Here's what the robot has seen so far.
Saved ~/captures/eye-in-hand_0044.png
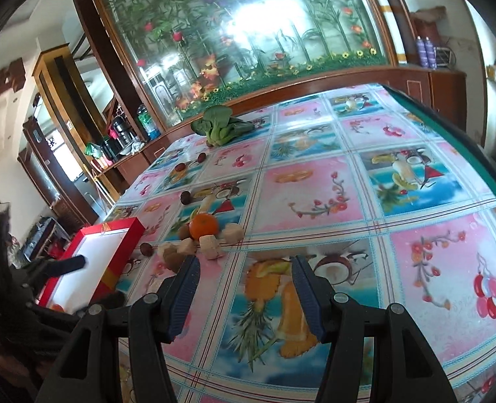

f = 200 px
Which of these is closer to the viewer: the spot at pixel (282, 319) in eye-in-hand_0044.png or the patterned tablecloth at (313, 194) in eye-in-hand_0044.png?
the spot at pixel (282, 319) in eye-in-hand_0044.png

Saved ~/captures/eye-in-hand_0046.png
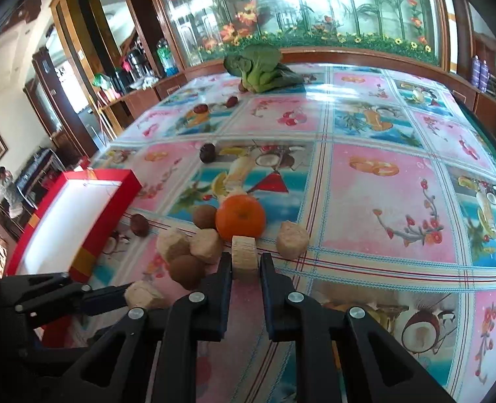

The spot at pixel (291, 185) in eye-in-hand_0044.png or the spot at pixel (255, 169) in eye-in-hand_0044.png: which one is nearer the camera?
the spot at pixel (291, 185) in eye-in-hand_0044.png

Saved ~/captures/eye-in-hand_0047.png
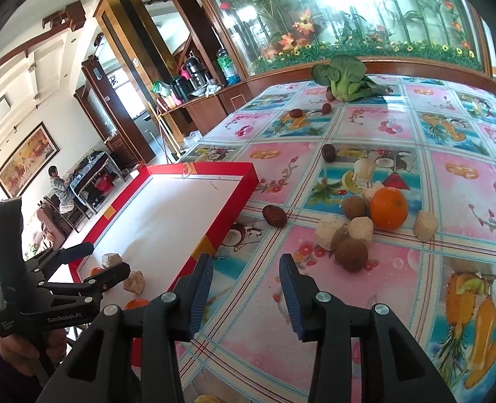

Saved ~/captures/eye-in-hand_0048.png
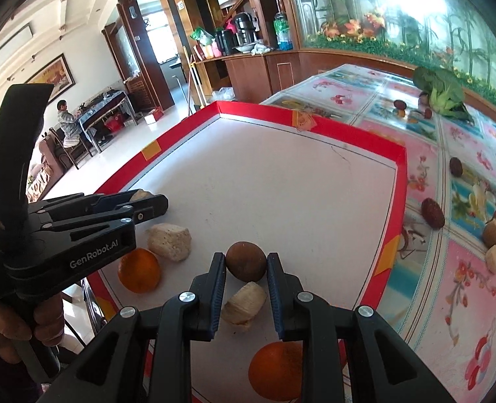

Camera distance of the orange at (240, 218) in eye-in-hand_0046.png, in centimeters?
~13.3cm

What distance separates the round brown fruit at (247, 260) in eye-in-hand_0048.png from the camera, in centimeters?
~11.3cm

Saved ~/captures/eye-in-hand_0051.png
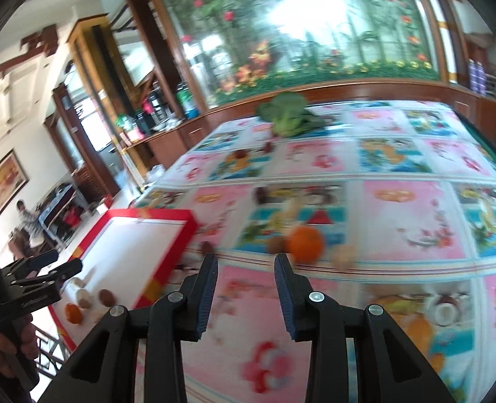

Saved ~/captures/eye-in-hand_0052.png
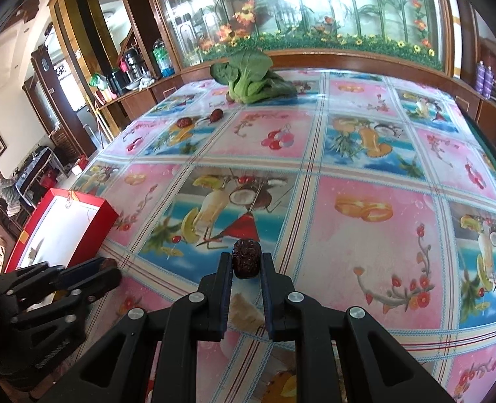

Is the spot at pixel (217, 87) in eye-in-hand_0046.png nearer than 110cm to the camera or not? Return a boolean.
true

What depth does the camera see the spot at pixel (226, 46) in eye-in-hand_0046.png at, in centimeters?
~102.5cm

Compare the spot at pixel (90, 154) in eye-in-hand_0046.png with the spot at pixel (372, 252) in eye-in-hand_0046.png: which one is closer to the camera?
the spot at pixel (372, 252) in eye-in-hand_0046.png

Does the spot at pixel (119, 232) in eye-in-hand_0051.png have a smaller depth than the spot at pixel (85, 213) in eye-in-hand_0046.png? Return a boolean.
false

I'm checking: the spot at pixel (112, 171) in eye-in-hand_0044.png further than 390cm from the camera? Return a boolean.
false

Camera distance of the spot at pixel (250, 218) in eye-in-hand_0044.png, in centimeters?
~24.4cm

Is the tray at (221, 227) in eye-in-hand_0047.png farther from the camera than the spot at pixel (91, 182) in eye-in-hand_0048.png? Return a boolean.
false

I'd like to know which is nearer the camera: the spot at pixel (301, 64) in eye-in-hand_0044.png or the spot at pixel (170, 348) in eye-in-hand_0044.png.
the spot at pixel (170, 348) in eye-in-hand_0044.png

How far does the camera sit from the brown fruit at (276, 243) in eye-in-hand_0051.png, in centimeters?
~19.5cm

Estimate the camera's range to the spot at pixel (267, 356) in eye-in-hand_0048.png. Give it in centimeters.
~7.1cm

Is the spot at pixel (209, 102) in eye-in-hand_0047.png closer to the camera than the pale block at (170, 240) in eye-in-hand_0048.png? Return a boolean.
false

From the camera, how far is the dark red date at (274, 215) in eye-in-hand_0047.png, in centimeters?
~19.0cm

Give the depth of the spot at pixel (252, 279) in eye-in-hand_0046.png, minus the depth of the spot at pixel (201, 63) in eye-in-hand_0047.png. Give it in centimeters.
-139.1cm

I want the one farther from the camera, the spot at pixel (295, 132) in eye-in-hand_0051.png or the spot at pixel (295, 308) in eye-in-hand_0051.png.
the spot at pixel (295, 132) in eye-in-hand_0051.png

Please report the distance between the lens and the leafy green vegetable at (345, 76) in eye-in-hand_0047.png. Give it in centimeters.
~31.8cm

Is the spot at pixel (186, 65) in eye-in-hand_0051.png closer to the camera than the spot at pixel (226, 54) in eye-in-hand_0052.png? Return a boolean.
false

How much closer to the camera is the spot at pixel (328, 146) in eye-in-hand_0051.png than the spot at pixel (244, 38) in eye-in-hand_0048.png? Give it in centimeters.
94.1cm

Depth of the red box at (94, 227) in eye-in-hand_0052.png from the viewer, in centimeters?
~18.0cm

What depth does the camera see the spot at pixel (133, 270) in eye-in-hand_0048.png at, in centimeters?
~11.0cm

